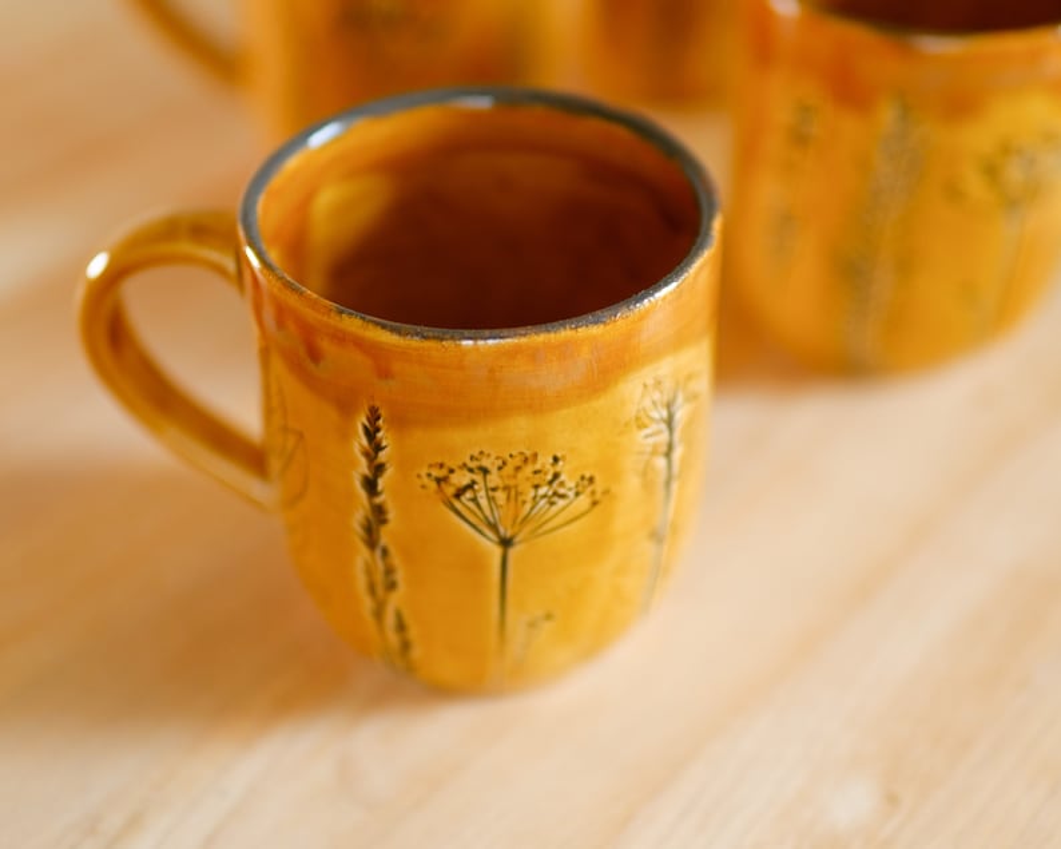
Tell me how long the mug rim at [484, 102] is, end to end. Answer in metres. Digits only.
0.084
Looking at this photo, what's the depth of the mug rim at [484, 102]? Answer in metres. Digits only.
0.388
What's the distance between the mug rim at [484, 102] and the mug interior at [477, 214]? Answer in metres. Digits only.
0.027
